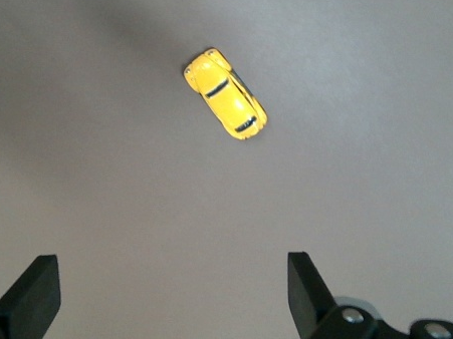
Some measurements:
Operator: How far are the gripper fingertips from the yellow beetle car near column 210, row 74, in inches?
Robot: 9.6 in
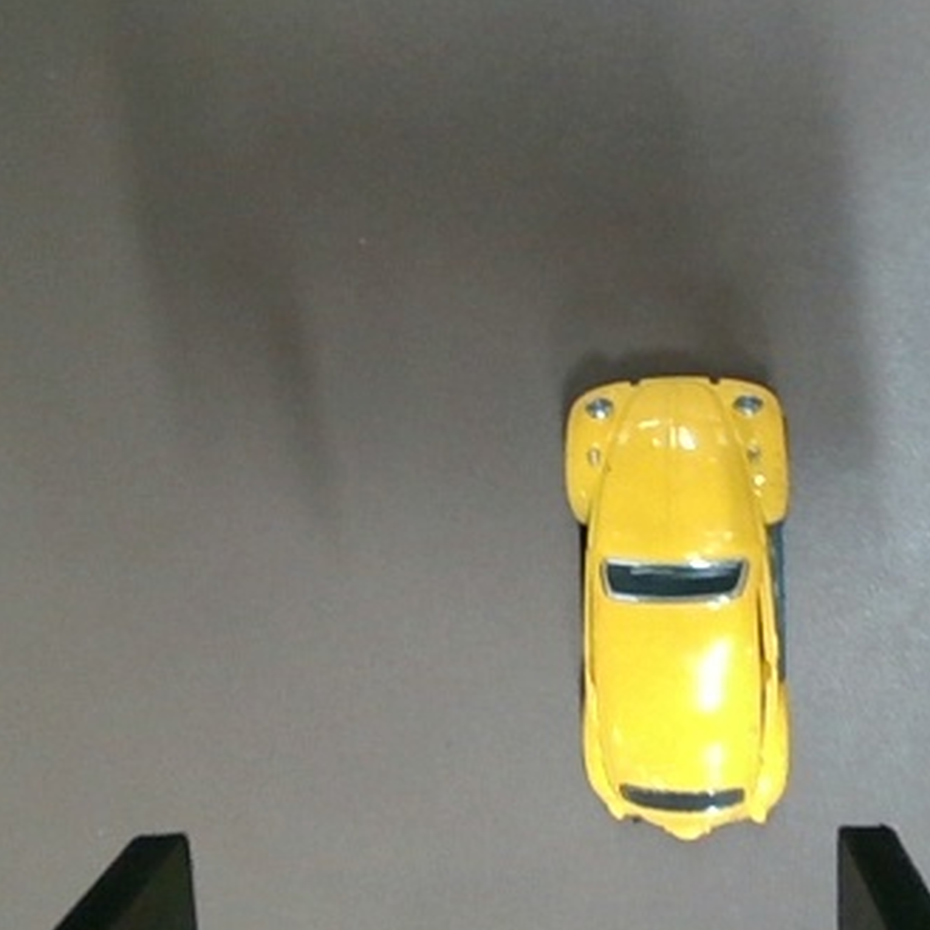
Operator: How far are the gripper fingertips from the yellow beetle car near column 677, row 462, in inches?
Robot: 2.9 in
